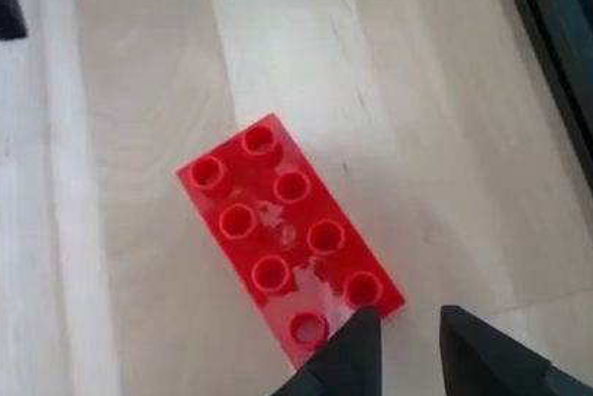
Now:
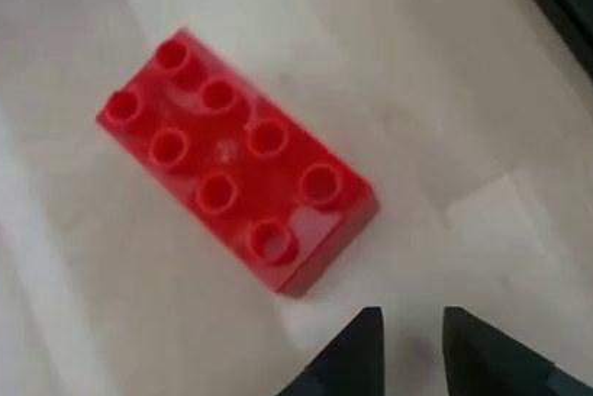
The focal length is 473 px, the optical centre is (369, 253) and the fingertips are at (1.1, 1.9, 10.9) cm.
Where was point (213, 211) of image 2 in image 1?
[263, 288]
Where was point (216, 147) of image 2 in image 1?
[279, 232]
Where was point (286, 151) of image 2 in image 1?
[339, 253]
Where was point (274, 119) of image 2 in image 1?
[335, 221]
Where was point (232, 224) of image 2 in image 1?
[277, 304]
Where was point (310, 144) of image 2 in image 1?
[362, 252]
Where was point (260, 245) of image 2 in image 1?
[295, 328]
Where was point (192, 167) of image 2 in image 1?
[253, 244]
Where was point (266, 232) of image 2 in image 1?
[303, 318]
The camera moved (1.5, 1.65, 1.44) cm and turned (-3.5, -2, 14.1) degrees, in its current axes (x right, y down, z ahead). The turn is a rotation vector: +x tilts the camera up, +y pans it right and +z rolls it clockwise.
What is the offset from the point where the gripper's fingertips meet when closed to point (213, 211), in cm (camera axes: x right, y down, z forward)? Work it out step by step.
Same point in image 1: (263, 288)
Lens distortion: small
Corrected for the turn = (263, 288) rotated by (3.5, 2, -14.1) degrees = (289, 282)
Disparity in x = 289 − 213 = 76 px
Pixels from centre = 289 − 369 = -80 px
Depth = (focal length × move right − pixels from centre × move ahead) ÷ disparity = (473 × 1.5 − (-80) × 1.44) ÷ 76 = (709.5 − (-115.2)) ÷ 76 = 824.7 ÷ 76 = 10.9 cm
Right of the camera = (x − centre x) × depth ÷ focal length = (213 − 369) × 10.9 ÷ 473 = -3.6 cm
Down from the camera = (y − centre y) × depth ÷ focal length = (211 − 253) × 10.9 ÷ 473 = -1.0 cm
Offset = (right, down, depth) − fingertips = (-3.6, -1.0, 10.9) − (1.1, 1.9, 10.9) = (-4.7, -2.9, 0.0) cm
Between the fingers? no
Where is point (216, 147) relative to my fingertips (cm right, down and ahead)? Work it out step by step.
Same point in image 1: (279, 232)
Lens distortion: small
Corrected for the turn = (279, 232) rotated by (3.5, 2, -14.1) degrees = (290, 224)
Disparity in y = 224 − 147 = 77 px
Pixels from centre = 224 − 253 = -29 px
Depth = (focal length × move down − pixels from centre × move ahead) ÷ disparity = (473 × 1.65 − (-29) × 1.44) ÷ 77 = (780.45 − (-41.76)) ÷ 77 = 822.21 ÷ 77 = 10.7 cm
Right of the camera = (x − centre x) × depth ÷ focal length = (216 − 369) × 10.7 ÷ 473 = -3.5 cm
Down from the camera = (y − centre y) × depth ÷ focal length = (147 − 253) × 10.7 ÷ 473 = -2.4 cm
Offset = (right, down, depth) − fingertips = (-3.5, -2.4, 10.7) − (1.1, 1.9, 10.9) = (-4.6, -4.3, -0.2) cm
Between the fingers? no
